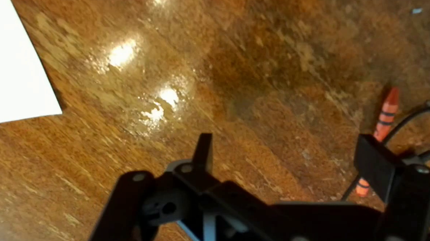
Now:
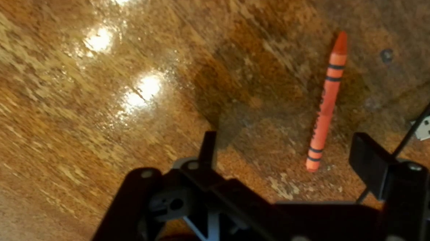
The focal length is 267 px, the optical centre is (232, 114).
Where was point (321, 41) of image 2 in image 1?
[374, 92]
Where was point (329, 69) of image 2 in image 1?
[380, 115]
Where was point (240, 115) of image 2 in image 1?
[300, 149]
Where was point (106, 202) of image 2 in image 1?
hidden
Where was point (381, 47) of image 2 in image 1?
[424, 97]
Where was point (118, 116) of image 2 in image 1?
hidden
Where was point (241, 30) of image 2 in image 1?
[308, 84]
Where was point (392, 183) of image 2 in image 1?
on the gripper
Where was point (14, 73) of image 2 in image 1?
[121, 114]
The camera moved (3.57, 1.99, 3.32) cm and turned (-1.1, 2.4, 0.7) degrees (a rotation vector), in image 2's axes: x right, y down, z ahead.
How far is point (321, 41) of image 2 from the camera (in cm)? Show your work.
Match in image 1: (374, 92)
Lens distortion: small
With the camera's turn undone = (374, 92) rotated by (1.1, -2.4, -0.7) degrees = (360, 86)
Parallax in y = 86 - 41 = 45 px
Pixels from centre = 86 - 114 = -28 px
Depth = (focal length * move down - pixels from centre * move ahead) / parallax = (267 * 1.99 - (-28) * 3.32) / 45 = (531.33 - (-92.96)) / 45 = 624.29 / 45 = 13.9 cm
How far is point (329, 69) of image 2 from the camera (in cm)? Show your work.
Match in image 1: (380, 115)
Lens distortion: small
With the camera's turn undone = (380, 115) rotated by (1.1, -2.4, -0.7) degrees = (366, 108)
Parallax in y = 108 - 69 = 39 px
Pixels from centre = 108 - 114 = -6 px
Depth = (focal length * move down - pixels from centre * move ahead) / parallax = (267 * 1.99 - (-6) * 3.32) / 39 = (531.33 - (-19.92)) / 39 = 551.25 / 39 = 14.1 cm
